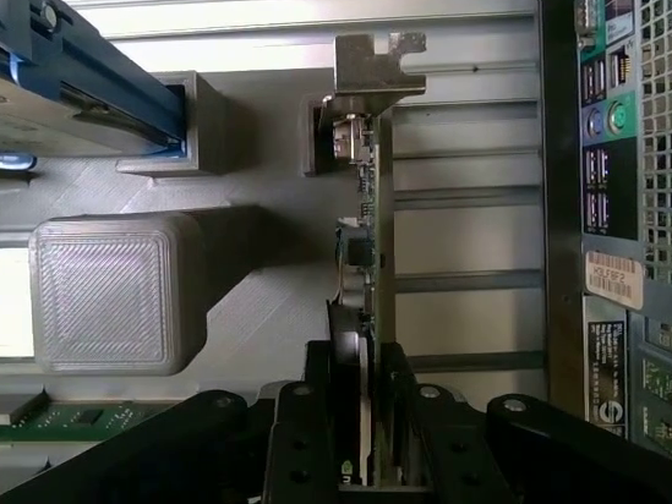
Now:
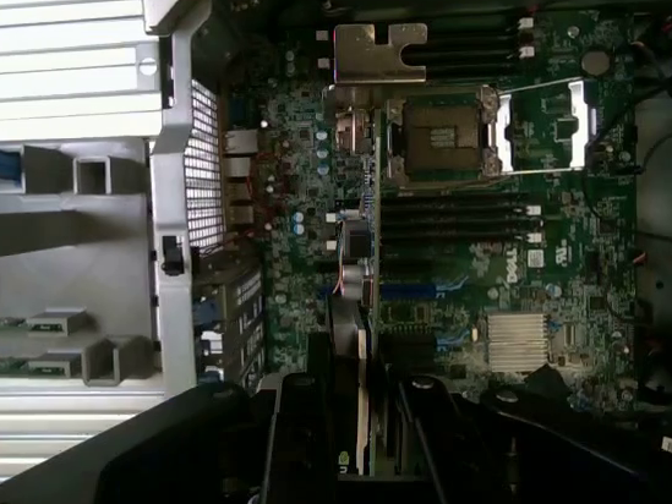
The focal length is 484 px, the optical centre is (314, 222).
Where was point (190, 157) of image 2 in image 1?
out of view
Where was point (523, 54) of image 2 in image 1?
out of view
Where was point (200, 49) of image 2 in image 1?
out of view
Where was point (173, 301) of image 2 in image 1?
out of view
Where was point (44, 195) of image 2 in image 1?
[197, 177]
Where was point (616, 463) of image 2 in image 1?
on the gripper
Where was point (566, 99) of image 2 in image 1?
out of view
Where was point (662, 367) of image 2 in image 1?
out of view
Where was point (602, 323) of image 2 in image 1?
out of view
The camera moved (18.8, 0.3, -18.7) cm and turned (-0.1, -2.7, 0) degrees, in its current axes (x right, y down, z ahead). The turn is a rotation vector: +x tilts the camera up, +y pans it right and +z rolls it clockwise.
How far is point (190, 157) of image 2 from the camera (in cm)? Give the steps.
Match in image 1: out of view, so can't triangulate
Depth ≈ 28.4 cm
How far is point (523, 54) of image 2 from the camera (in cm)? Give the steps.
Match in image 1: out of view, so can't triangulate
Depth ≈ 34.0 cm
